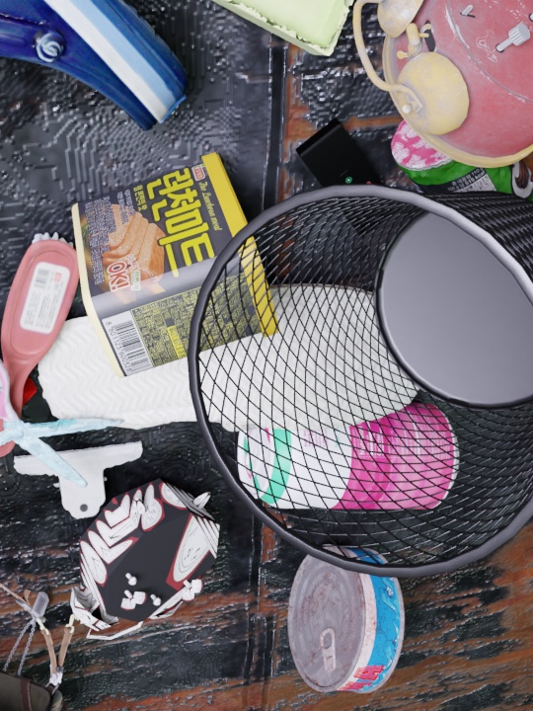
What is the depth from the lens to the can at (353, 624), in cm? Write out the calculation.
Edge pixels: (322, 560), (322, 692)
Real size across the view: about 12.1 cm
Apparent size = 692 - 560 = 132 px
Focal length: about 910 px
Depth = focal length * real size / apparent size = 910 * 12.1 / 132 = 83.4 cm
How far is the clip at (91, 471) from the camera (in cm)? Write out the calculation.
Edge pixels: (13, 467), (142, 451)
Real size across the view: about 10.5 cm
Apparent size = sqrt((142 - 13)^2 + (467 - 451)^2) = 130 px
Depth = focal length * real size / apparent size = 910 * 10.5 / 130 = 73.5 cm
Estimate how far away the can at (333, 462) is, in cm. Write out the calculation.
Edge pixels: (236, 456), (457, 456)
Real size across the view: about 17.9 cm
Apparent size = 457 - 236 = 221 px
Depth = focal length * real size / apparent size = 910 * 17.9 / 221 = 73.7 cm
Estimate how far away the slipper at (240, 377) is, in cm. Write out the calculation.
Edge pixels: (39, 381), (413, 384)
Real size across the view: about 26.9 cm
Apparent size = sqrt((413 - 39)^2 + (384 - 381)^2) = 374 px
Depth = focal length * real size / apparent size = 910 * 26.9 / 374 = 65.5 cm
